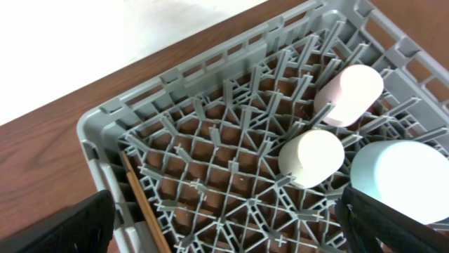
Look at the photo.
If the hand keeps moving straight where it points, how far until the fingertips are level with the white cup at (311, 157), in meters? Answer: approximately 0.164 meters
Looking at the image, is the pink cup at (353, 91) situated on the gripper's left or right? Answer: right
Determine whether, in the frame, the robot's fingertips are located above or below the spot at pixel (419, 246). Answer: above
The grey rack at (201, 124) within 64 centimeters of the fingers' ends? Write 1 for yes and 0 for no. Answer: 1
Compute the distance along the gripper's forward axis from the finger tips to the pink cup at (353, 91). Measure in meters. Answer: approximately 0.228 meters
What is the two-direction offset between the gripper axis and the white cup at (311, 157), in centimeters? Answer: right 10.7 centimeters / down 7.9 centimeters
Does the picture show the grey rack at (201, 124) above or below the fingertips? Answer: above
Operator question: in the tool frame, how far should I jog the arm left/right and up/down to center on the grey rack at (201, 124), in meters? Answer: left 0.038 meters / down 0.092 meters
